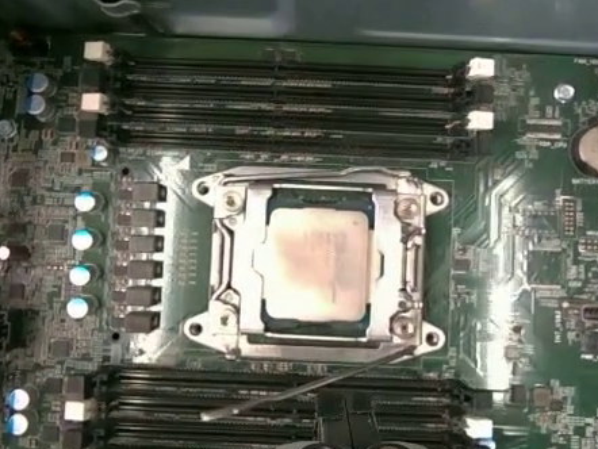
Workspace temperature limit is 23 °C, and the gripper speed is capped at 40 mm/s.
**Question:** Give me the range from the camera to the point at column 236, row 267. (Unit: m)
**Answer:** Around 0.210 m.

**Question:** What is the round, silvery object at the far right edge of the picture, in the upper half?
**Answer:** It is a coin-shaped battery.

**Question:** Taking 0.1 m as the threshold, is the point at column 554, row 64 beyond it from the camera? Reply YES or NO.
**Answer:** YES.

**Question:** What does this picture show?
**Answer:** It shows a close view of a computer motherboard.

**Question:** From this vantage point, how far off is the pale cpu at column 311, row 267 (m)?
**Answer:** 0.207 m, roughly.

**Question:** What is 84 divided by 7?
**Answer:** 12

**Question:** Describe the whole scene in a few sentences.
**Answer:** A green circuit board is seen from above, with a square processor held in a metal socket frame near the middle. Rows of long dark memory slots run above and below it, and small components are scattered on both sides. A thin metal lever sticks out from the socket toward the lower left.

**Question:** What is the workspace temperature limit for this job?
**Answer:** 23 °C

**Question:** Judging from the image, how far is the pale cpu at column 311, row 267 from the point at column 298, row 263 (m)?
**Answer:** Somewhere around 0.005 m.

